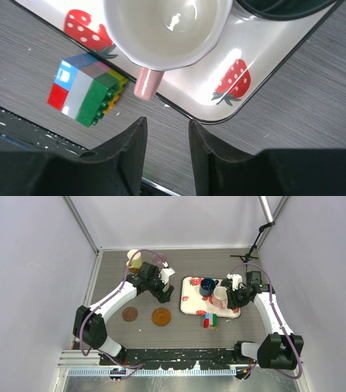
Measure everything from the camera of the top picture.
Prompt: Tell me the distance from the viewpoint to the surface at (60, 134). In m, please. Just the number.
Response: 0.312

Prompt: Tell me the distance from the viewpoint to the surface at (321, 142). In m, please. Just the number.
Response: 0.251

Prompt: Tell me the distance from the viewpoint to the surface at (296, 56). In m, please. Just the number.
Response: 0.212

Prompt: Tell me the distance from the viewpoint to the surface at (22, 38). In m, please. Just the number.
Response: 0.252

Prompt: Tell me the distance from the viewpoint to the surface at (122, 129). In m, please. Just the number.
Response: 0.289

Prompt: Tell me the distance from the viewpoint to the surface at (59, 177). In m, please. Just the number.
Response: 0.036

